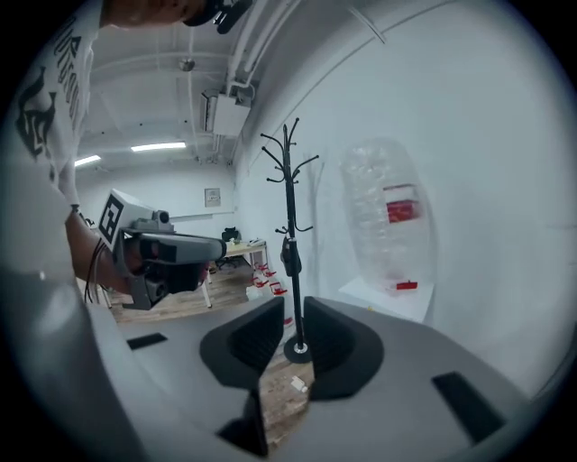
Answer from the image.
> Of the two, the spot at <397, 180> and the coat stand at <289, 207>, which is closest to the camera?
spot at <397, 180>
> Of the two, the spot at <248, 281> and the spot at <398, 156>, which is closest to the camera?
spot at <398, 156>
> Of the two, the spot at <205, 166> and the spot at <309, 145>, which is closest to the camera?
spot at <309, 145>
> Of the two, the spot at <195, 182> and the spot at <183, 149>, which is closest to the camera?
spot at <183, 149>
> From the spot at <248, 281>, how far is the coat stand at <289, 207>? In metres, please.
2.10
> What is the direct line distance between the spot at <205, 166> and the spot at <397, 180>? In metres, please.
4.77
